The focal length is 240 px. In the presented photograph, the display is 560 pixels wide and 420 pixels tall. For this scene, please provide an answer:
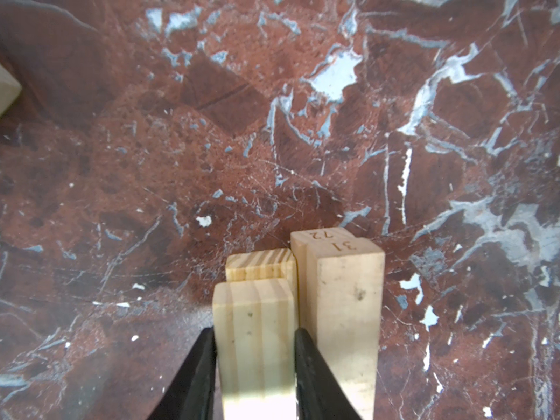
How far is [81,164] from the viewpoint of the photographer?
88 mm

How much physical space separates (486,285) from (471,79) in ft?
0.319

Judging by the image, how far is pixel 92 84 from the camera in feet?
0.271

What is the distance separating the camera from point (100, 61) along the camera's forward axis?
0.082 meters

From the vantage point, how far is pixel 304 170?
0.343 feet

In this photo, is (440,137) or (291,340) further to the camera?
(440,137)

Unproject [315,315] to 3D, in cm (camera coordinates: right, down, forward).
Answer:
(1.3, 3.7, 8.9)

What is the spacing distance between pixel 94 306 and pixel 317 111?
0.129m

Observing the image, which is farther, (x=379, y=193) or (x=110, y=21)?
(x=379, y=193)

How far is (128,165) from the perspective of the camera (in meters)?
0.091

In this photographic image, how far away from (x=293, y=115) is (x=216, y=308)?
0.076 m

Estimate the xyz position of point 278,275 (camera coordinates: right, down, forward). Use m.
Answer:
(-0.001, 0.025, 0.097)

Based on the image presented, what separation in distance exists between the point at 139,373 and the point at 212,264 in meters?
0.067

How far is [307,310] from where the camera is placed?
0.312 ft

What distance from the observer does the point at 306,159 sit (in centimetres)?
10.4

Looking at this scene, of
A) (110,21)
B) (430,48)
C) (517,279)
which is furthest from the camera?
(517,279)

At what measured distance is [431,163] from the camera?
0.114m
